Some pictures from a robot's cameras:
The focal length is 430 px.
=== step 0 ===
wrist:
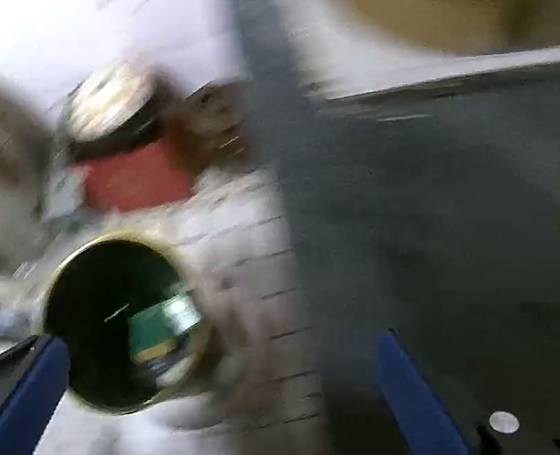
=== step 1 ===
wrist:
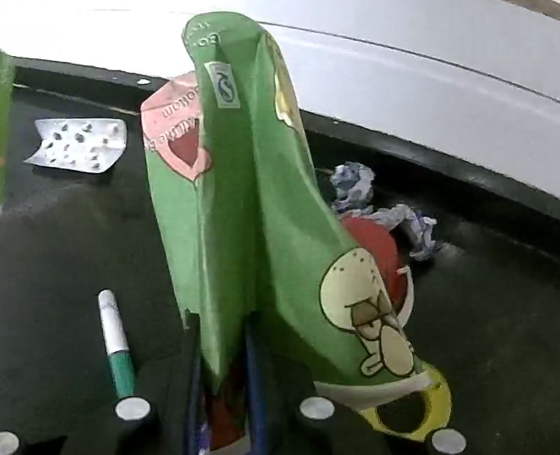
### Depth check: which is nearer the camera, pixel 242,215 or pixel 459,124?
pixel 242,215

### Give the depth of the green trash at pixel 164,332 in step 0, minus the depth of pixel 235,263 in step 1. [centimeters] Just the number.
58.8

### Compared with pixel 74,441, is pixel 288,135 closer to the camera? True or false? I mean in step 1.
False

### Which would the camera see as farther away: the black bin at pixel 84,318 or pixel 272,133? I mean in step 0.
black bin at pixel 84,318

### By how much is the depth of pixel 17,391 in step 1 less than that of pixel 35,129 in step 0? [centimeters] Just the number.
81.2

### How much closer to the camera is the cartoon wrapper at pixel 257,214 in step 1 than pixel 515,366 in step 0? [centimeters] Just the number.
7.8

